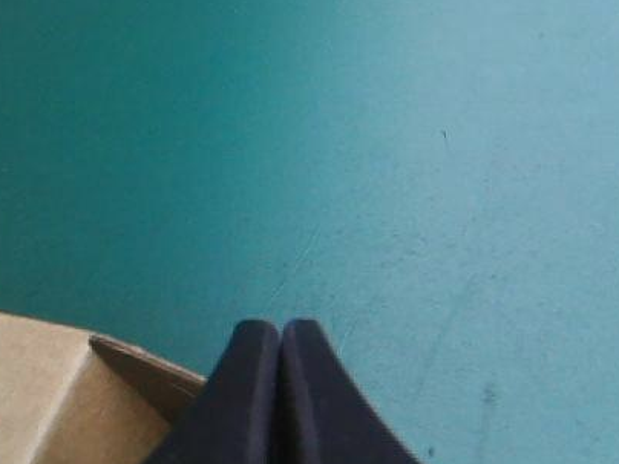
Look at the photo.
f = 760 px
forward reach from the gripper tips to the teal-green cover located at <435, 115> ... 33.0cm
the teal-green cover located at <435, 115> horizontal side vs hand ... right
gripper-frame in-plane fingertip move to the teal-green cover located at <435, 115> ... right: 9.7cm; down: 5.2cm
